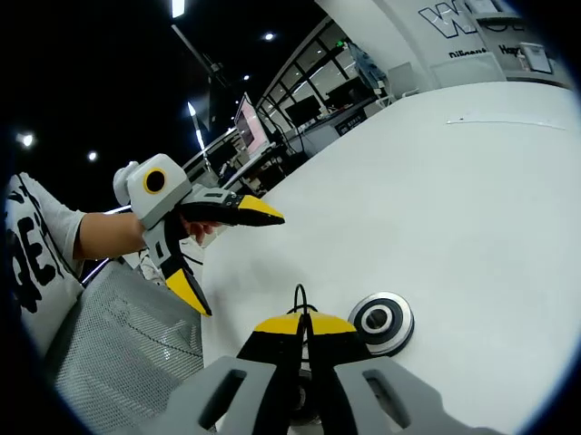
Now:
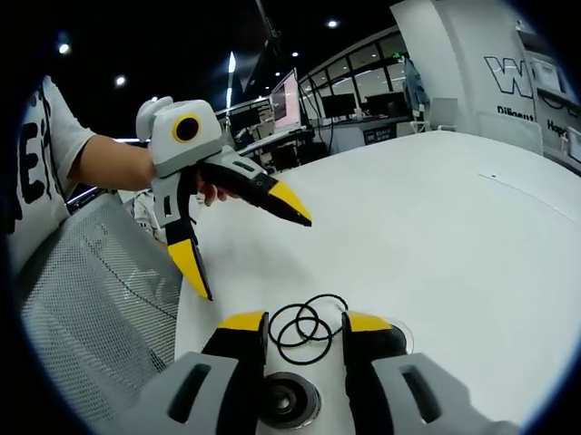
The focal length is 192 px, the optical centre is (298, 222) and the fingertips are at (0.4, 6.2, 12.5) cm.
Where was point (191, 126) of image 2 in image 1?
[157, 178]
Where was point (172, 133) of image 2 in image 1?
[145, 189]
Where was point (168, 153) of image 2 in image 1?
[147, 207]
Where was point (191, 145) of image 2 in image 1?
[164, 193]
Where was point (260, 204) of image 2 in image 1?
[237, 222]
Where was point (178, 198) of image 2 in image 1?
[166, 241]
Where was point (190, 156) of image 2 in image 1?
[167, 203]
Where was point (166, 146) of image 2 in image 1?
[143, 201]
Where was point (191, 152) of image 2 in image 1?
[166, 199]
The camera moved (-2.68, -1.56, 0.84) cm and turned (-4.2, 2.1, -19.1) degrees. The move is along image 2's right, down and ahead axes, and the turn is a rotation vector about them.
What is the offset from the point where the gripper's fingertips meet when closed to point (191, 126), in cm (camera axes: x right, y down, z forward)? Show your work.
Match in image 1: (157, 178)
Lens distortion: too large to triangulate
Estimated depth ≈ 14.1 cm
Right of the camera ≈ -9.9 cm
Down from the camera ≈ -8.8 cm
From the fingertips = (right, down, depth) - fingertips = (-9.9, -8.8, 14.1) - (0.4, 6.2, 12.5) = (-10.3, -15.0, 1.6) cm
Would the fingertips close on that exact spot? no
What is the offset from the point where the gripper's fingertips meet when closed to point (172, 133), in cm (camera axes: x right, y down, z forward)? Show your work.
Match in image 1: (145, 189)
Lens distortion: too large to triangulate
Estimated depth ≈ 13.1 cm
Right of the camera ≈ -11.2 cm
Down from the camera ≈ -7.9 cm
From the fingertips = (right, down, depth) - fingertips = (-11.2, -7.9, 13.1) - (0.4, 6.2, 12.5) = (-11.6, -14.1, 0.6) cm
Would the fingertips close on that exact spot? no
